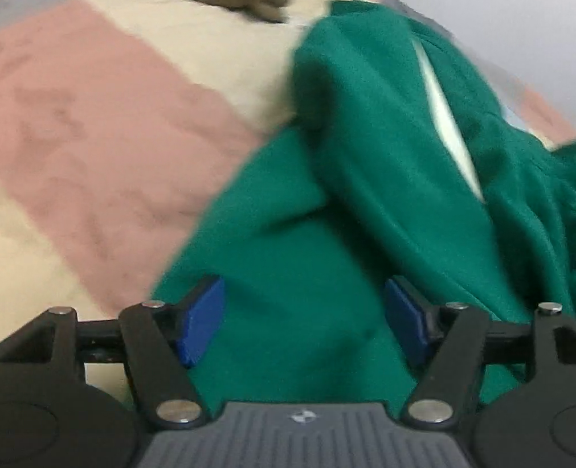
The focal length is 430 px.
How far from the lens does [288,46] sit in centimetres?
40.9

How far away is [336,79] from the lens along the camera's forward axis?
22.2 centimetres

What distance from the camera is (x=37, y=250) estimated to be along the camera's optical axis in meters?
0.172

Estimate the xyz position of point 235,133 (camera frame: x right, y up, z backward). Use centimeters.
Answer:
(-3.6, 6.8, -28.6)

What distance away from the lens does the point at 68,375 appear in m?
0.068

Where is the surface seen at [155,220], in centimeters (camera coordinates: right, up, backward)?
(-6.9, 0.6, -21.5)

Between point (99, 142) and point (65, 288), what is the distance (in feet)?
0.293

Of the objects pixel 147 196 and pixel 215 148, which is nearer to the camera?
pixel 147 196

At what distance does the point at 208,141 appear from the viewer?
26.7cm

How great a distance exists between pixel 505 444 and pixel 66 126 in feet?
0.792

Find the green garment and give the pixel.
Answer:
[363, 181]

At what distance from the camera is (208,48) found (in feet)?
1.105

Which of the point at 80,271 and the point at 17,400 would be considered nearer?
the point at 17,400

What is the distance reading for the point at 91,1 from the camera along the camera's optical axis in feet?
1.007

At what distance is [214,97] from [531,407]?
0.961 ft

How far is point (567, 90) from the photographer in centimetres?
156.9

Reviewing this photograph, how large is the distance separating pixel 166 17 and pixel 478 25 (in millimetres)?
1635

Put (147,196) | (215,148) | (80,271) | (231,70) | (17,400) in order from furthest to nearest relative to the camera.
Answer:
1. (231,70)
2. (215,148)
3. (147,196)
4. (80,271)
5. (17,400)
